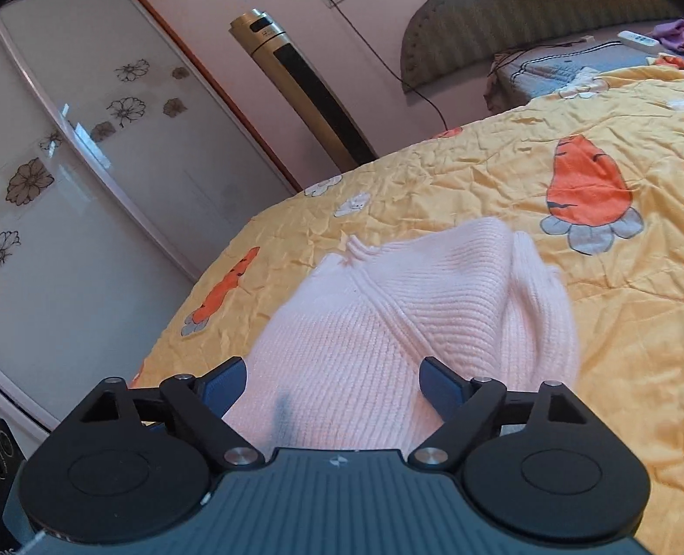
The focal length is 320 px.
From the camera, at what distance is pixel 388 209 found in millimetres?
435

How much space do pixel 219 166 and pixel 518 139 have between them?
1.196m

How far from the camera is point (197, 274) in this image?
105.6 cm

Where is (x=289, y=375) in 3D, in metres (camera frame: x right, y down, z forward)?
(-0.032, 0.060, 0.193)

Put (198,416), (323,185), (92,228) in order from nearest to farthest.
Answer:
(198,416), (323,185), (92,228)

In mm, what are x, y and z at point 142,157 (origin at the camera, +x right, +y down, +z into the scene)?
(-716, -440, 948)

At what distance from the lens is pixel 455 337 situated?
152 millimetres

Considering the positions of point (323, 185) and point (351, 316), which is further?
point (323, 185)

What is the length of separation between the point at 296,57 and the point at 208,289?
27.44 inches

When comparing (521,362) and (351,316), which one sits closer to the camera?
(521,362)

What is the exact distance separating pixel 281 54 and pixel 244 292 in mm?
709

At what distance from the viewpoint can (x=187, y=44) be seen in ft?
3.779

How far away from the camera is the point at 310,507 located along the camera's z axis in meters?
0.044

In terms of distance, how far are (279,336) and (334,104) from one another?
0.842 metres

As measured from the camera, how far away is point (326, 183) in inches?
27.95

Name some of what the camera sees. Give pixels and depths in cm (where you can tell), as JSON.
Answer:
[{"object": "pink garment", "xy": [428, 308], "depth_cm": 18.2}, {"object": "floral glass wardrobe door", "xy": [81, 169]}, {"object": "bedspread", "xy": [472, 178], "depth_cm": 37.5}]

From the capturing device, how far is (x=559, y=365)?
11.6 centimetres

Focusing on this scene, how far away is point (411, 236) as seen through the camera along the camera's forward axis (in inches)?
14.13
